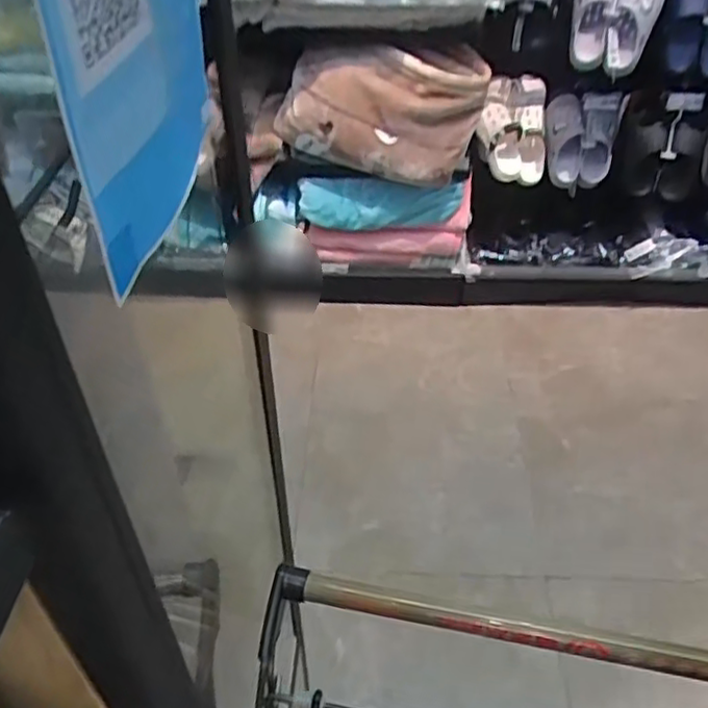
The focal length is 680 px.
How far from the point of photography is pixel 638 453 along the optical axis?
5.751 ft

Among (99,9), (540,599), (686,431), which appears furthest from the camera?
(686,431)

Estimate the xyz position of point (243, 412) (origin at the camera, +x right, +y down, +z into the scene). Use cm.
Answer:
(-12.7, 6.7, 78.0)

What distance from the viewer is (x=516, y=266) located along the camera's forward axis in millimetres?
2125

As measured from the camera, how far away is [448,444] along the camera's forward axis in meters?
1.818

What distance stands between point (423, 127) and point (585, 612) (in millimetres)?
1208

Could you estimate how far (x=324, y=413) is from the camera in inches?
77.39

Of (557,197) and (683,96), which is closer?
(683,96)

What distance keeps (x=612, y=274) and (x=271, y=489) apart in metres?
1.580

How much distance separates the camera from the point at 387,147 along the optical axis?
1772 millimetres

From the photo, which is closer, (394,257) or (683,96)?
(683,96)

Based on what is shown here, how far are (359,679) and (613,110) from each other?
1489 millimetres

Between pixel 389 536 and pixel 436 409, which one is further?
pixel 436 409

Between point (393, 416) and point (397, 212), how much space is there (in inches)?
23.27

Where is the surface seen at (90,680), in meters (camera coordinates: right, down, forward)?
(-0.145, 0.179, 0.374)

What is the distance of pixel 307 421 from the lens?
6.430 ft

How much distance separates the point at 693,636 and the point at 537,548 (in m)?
0.370

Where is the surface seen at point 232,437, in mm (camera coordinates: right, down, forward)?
(-141, 97, 794)

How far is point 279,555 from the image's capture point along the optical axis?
34.45 inches

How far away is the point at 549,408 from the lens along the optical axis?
1854 millimetres

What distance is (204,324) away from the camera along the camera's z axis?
69.4 cm

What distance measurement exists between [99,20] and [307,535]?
4.930 feet

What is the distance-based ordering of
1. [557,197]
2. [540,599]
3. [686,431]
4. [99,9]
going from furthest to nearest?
[557,197] → [686,431] → [540,599] → [99,9]
